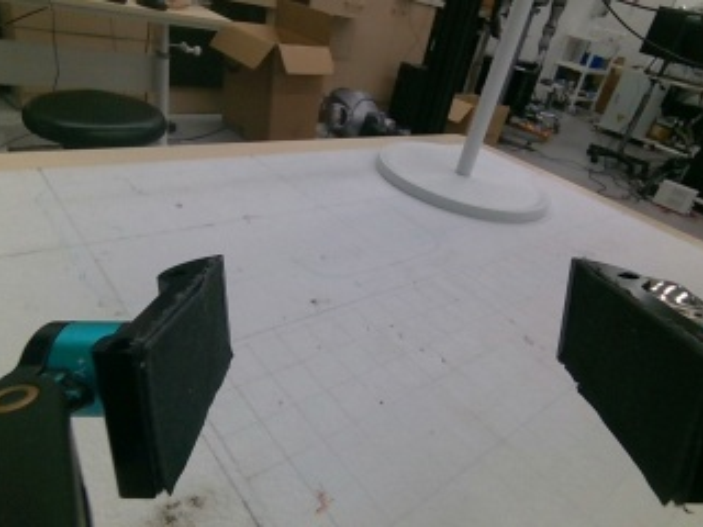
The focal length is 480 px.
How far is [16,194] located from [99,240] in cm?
9.2

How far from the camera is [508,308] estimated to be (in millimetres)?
353

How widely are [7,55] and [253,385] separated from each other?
2.01 metres

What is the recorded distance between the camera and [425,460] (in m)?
0.22

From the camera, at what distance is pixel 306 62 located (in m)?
2.16

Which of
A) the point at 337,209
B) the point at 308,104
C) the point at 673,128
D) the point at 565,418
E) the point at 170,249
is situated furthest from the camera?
the point at 673,128

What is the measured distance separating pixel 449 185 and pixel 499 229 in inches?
3.17

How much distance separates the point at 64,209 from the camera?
34.8 centimetres

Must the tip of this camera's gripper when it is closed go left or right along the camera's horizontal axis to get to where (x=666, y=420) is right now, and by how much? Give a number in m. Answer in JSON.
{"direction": "right", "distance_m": 0.039}

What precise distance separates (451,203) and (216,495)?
374 millimetres

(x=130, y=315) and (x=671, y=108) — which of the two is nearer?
(x=130, y=315)

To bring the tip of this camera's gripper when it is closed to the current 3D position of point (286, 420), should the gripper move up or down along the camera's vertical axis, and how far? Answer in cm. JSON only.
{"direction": "down", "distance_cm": 6.7}

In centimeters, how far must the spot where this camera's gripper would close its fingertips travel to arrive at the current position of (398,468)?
13.4

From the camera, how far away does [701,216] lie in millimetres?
2967

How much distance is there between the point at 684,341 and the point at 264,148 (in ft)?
1.70

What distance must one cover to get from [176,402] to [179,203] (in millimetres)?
344

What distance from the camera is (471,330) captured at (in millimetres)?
319

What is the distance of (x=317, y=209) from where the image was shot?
16.99 inches

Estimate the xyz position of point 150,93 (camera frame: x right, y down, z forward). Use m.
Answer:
(-0.826, -0.699, 1.944)

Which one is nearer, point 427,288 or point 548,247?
point 427,288

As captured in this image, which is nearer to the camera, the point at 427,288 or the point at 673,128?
the point at 427,288

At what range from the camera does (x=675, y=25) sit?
10.189ft

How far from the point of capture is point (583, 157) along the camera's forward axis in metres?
3.59

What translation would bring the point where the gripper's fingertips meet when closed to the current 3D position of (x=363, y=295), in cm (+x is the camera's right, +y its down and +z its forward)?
(-0.1, 1.5, 21.6)

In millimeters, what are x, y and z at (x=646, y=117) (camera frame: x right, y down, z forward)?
(2282, -1129, 3667)

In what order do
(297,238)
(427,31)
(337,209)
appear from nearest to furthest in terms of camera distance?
(297,238)
(337,209)
(427,31)

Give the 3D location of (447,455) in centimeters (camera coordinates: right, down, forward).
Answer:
(4.6, 9.2, 22.7)
